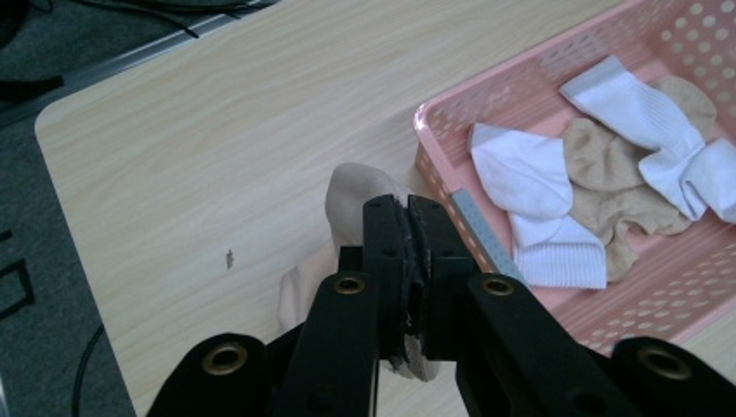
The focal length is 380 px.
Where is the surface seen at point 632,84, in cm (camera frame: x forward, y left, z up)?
(35.2, -24.9, 11.7)

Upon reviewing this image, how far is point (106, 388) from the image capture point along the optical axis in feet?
2.858

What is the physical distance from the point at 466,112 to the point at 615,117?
142 millimetres

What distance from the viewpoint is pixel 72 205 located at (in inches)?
13.01

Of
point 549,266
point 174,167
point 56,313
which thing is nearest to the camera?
point 549,266

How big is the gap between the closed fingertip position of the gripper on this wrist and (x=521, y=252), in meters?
0.231

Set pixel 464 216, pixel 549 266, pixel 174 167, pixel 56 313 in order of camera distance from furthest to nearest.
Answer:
pixel 56 313
pixel 174 167
pixel 549 266
pixel 464 216

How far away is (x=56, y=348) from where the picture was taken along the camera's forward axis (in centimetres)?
89.6

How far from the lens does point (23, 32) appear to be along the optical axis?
1.112 metres

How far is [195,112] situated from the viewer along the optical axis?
0.354 m

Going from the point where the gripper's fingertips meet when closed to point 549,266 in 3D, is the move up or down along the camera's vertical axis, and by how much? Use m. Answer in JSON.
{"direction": "down", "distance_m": 0.039}

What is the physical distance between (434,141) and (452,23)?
196mm

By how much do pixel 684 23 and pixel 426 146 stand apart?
0.287 m

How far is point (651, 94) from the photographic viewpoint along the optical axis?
1.119 feet

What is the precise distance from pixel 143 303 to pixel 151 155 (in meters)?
0.131

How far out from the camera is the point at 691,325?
0.225 metres

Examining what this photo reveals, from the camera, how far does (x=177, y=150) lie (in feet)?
1.128

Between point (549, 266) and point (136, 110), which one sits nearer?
point (549, 266)

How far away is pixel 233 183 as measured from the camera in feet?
1.100

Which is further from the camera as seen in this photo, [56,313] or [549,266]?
[56,313]

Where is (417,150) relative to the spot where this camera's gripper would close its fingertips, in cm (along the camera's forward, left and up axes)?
(20.5, -3.2, 5.7)

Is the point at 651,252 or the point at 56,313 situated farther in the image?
the point at 56,313

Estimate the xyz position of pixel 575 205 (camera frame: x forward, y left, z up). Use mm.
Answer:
(319, -176, 3)

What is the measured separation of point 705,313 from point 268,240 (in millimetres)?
308

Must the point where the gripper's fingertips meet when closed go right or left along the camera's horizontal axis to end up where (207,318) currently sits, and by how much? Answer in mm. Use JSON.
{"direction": "left", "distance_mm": 140}

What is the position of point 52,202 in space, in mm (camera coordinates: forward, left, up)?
(985, 831, 17)
